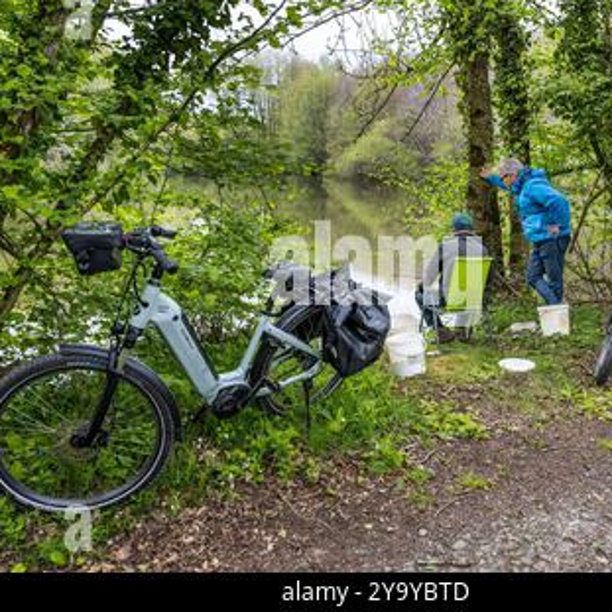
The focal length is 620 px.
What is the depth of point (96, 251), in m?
2.855
